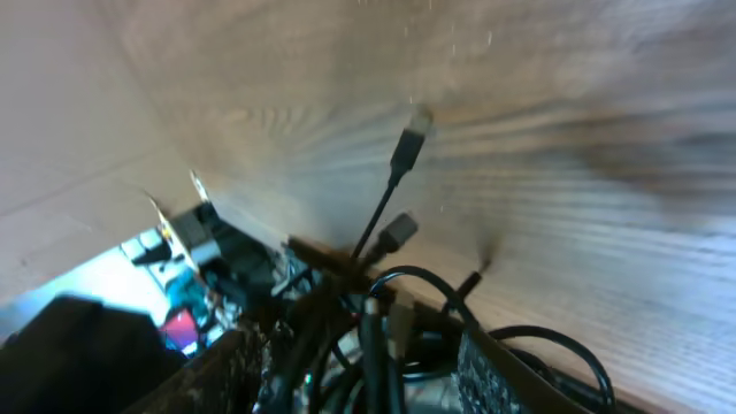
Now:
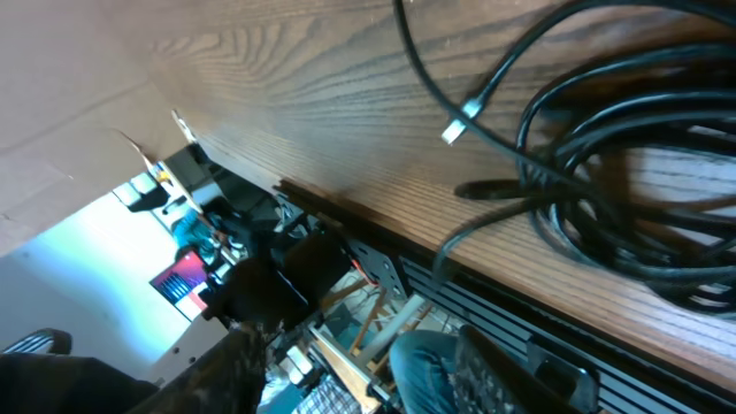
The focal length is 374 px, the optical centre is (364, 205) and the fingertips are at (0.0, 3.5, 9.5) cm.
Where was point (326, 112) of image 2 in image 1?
[336, 179]
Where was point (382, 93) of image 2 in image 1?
[387, 166]
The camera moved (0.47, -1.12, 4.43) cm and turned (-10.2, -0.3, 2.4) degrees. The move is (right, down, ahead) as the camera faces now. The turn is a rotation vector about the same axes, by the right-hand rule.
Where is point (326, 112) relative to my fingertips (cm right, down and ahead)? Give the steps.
Same point in image 1: (336, 179)
Lens distortion: small
With the camera's turn undone = (336, 179) rotated by (10.2, 0.3, -2.4) degrees = (335, 112)
Shift in x = 335 - 326 = 9 px, too small to triangulate
Depth ≈ 31.4 cm
Right of the camera = (x - centre x) · depth / focal length = (326 - 364) · 31.4 / 374 = -3.2 cm
Down from the camera = (y - centre y) · depth / focal length = (112 - 205) · 31.4 / 374 = -7.8 cm
From the fingertips = (right, down, depth) - fingertips = (-3.2, -7.8, 31.4) - (0.0, 3.5, 9.5) = (-3.2, -11.3, 21.9) cm
Between the fingers? no
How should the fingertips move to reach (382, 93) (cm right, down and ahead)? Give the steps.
Same point in image 1: (387, 166)
Lens distortion: small
With the camera's turn undone = (387, 166) rotated by (10.2, 0.3, -2.4) degrees = (387, 96)
Shift in x = 387 - 382 = 5 px, too small to triangulate
Depth ≈ 24.2 cm
Right of the camera = (x - centre x) · depth / focal length = (382 - 364) · 24.2 / 374 = 1.2 cm
Down from the camera = (y - centre y) · depth / focal length = (93 - 205) · 24.2 / 374 = -7.2 cm
From the fingertips = (right, down, depth) - fingertips = (1.2, -7.2, 24.2) - (0.0, 3.5, 9.5) = (1.2, -10.7, 14.7) cm
Between the fingers? no
